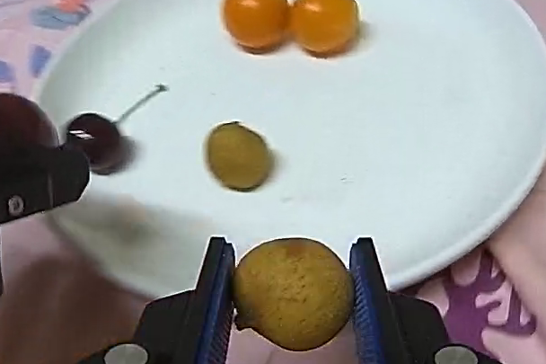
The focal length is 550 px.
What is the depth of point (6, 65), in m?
0.344
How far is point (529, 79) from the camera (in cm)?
23.9
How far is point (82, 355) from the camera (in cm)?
19.1
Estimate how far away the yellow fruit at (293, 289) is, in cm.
11.3
